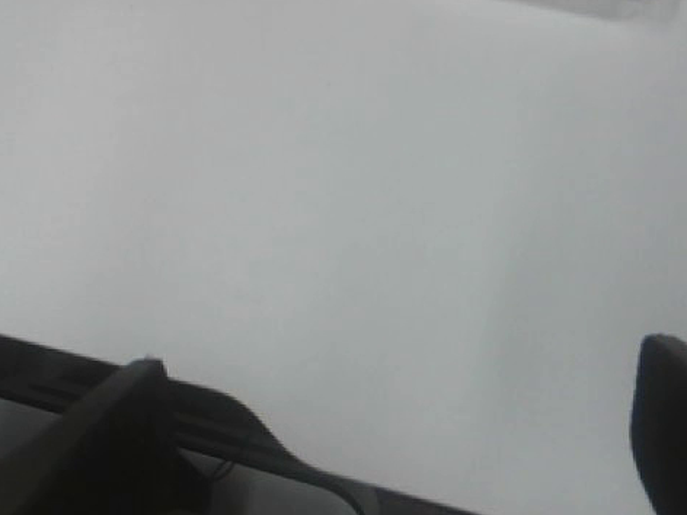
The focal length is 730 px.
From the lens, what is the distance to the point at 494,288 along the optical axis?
35.7cm

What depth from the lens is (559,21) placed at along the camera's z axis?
1.168ft

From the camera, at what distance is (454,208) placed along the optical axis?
1.184 feet

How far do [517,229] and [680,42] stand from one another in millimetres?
123

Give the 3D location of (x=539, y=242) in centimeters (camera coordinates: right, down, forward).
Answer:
(9.7, -0.7, 35.5)

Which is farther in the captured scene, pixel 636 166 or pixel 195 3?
pixel 195 3

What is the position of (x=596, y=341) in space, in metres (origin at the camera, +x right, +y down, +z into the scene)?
(0.122, 0.040, 0.349)

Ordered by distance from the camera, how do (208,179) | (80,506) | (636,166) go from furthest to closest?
(208,179) → (636,166) → (80,506)

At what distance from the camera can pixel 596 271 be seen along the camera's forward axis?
35.0 centimetres

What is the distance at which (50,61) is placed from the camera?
0.393 m

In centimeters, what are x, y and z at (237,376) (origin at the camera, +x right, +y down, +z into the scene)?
(-5.2, 5.9, 37.3)

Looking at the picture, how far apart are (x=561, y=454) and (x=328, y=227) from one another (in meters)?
0.157

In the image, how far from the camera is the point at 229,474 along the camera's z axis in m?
0.873

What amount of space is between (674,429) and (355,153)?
0.916 ft

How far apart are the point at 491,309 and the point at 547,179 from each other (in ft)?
0.231

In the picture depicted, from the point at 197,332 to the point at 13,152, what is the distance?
0.137 metres

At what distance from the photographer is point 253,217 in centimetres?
37.5

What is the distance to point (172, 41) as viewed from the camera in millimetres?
384

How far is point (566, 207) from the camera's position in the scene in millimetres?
353

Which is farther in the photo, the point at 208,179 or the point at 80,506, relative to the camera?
the point at 208,179

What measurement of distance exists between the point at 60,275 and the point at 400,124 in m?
0.191

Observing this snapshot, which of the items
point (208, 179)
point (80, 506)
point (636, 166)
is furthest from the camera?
point (208, 179)

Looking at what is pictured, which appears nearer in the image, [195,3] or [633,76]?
[633,76]
